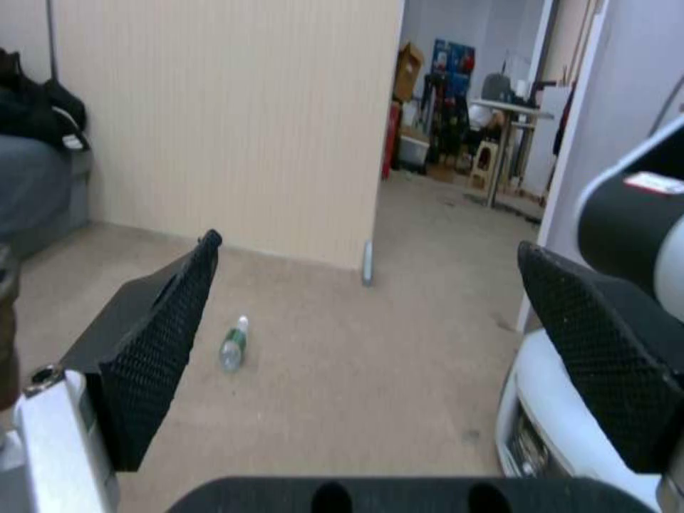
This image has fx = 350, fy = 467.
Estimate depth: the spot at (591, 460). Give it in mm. Approximately 538 millimetres
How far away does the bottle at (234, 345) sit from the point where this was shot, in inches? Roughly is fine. Approximately 35 inches
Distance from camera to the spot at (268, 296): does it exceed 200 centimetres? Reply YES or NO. NO
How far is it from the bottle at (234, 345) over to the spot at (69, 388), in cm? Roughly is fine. Approximately 87 centimetres
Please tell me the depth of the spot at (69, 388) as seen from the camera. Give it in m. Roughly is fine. Approximately 0.06 metres
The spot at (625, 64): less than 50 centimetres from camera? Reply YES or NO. NO
